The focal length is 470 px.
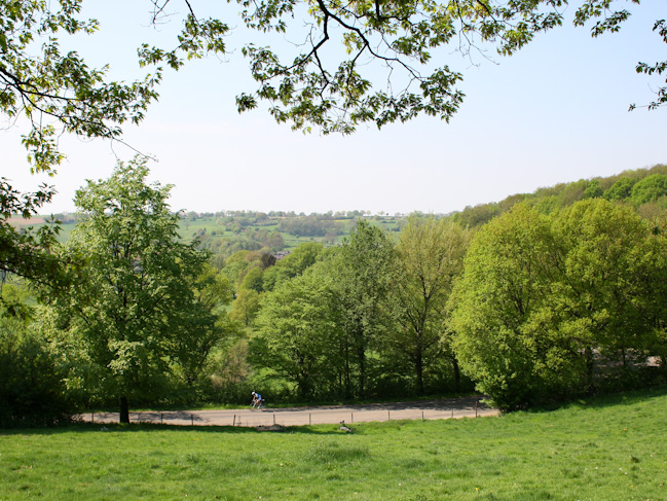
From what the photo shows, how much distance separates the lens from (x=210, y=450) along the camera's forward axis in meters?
15.2

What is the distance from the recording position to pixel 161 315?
77.1ft

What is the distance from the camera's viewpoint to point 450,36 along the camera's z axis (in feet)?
26.5

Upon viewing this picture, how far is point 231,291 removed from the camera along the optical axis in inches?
1605

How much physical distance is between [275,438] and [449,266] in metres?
20.2

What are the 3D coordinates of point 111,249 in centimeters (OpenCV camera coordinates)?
(-1085, -5, 2306)

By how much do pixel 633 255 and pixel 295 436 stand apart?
2124cm

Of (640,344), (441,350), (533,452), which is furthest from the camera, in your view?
(441,350)

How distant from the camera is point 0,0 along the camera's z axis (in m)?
7.40

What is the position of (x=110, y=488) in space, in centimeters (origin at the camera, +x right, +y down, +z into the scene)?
(-487, 519, 1031)

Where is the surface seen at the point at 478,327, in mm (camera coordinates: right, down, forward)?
(8650, 4600, 27749)

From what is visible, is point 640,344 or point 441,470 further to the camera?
point 640,344

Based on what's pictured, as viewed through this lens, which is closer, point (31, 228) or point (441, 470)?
point (31, 228)

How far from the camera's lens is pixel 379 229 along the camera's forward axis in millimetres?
37069

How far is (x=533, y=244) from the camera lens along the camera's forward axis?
93.0ft

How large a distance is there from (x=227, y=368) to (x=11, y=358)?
18.1 metres

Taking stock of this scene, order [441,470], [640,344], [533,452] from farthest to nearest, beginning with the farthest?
[640,344]
[533,452]
[441,470]

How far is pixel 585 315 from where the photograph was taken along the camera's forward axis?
26435 millimetres

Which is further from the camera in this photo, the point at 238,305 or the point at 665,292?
the point at 238,305

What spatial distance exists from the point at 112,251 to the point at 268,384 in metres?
18.8

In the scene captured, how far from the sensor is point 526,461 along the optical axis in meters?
13.1

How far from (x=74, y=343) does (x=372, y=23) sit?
20.3 meters

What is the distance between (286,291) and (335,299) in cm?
395
